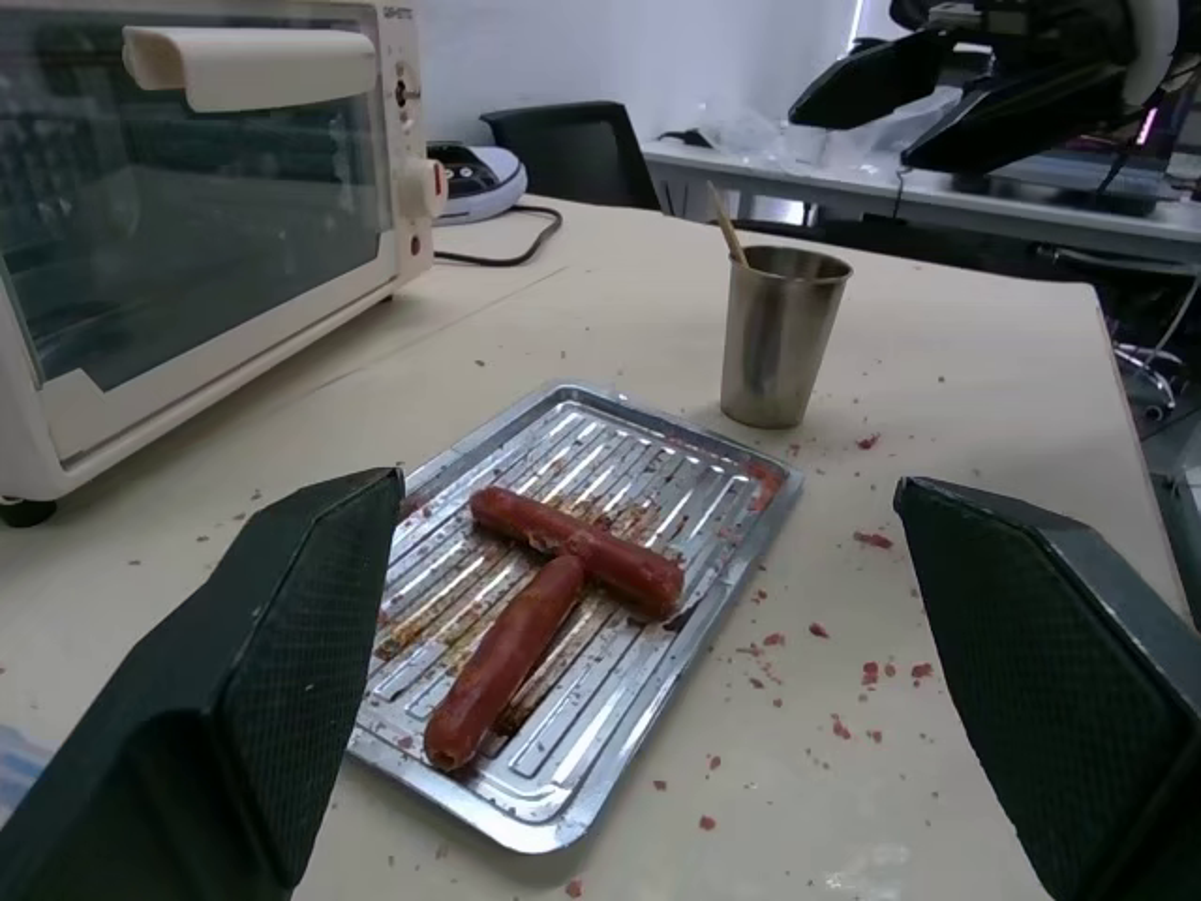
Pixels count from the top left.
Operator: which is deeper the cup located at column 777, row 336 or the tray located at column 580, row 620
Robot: It would be the cup.
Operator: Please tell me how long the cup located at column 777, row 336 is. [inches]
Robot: Approximately 4 inches.
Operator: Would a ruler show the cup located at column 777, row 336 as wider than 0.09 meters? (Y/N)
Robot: N
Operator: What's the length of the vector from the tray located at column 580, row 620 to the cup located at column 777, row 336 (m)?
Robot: Approximately 0.19 meters.
